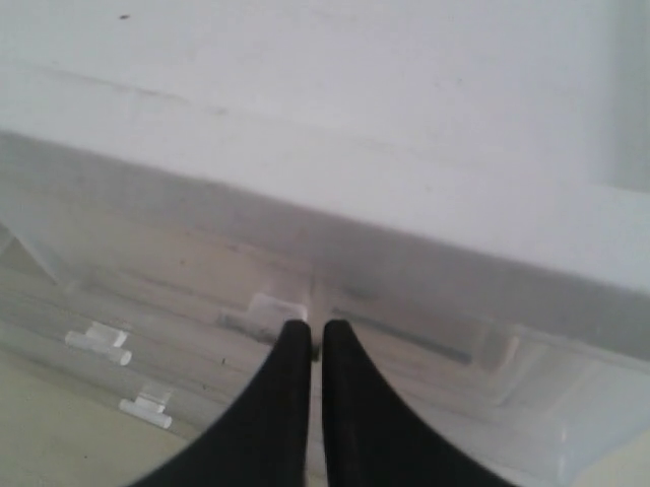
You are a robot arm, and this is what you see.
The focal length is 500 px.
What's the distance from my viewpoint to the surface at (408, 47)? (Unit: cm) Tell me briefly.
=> Estimated at 11.7 cm.
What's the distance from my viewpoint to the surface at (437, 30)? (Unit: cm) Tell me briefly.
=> Estimated at 12.0 cm.
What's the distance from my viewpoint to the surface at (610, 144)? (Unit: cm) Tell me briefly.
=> Estimated at 9.2 cm.
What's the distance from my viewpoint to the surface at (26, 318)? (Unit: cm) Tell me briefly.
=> Estimated at 23.7 cm.
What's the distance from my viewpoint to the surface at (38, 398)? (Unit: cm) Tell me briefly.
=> Estimated at 30.9 cm.
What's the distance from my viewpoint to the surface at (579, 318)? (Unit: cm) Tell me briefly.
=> Estimated at 8.0 cm.
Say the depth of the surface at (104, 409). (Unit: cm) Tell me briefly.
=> About 30.2 cm.
